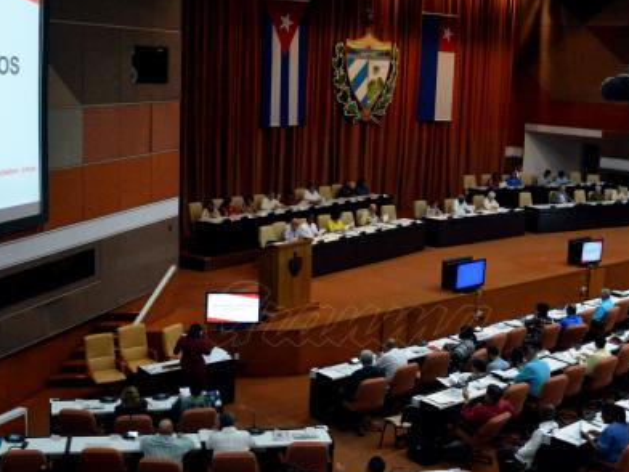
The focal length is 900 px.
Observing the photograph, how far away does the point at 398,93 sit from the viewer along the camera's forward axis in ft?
67.8

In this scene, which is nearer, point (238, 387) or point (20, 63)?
point (20, 63)

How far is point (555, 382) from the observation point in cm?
963

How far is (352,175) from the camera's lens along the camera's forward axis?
20.0 m

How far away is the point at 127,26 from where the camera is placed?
11.6 meters

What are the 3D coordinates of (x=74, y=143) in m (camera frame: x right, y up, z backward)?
(-2.84, 1.09, -10.75)

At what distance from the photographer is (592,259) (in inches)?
627

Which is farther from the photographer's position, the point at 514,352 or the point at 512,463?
the point at 514,352

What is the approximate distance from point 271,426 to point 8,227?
11.6 ft

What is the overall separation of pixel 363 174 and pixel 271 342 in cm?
924

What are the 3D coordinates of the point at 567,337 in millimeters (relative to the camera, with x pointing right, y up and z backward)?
(3440, -1387, -12088)

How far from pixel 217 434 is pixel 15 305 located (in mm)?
3517

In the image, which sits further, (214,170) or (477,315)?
(214,170)

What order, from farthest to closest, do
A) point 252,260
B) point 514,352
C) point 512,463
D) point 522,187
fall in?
point 522,187, point 252,260, point 514,352, point 512,463

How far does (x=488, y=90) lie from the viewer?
900 inches

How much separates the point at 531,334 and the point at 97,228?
579 cm

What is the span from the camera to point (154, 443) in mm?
7517

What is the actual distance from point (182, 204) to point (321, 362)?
5396 millimetres

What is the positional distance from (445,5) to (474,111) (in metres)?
2.93

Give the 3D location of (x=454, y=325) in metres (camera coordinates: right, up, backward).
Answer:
(2.17, -1.38, -13.78)

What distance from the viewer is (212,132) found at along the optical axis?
1686 centimetres

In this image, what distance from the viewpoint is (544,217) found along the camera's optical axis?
19408 mm

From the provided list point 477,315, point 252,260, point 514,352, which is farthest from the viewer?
point 252,260
